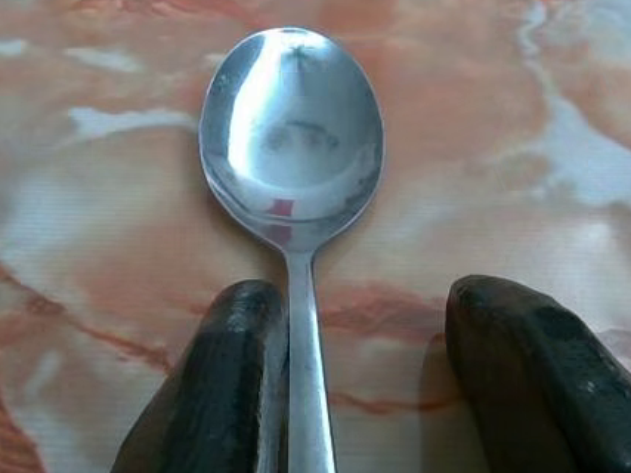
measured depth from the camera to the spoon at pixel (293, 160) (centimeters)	14.0
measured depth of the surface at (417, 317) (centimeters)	10.9
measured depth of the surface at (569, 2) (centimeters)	19.1
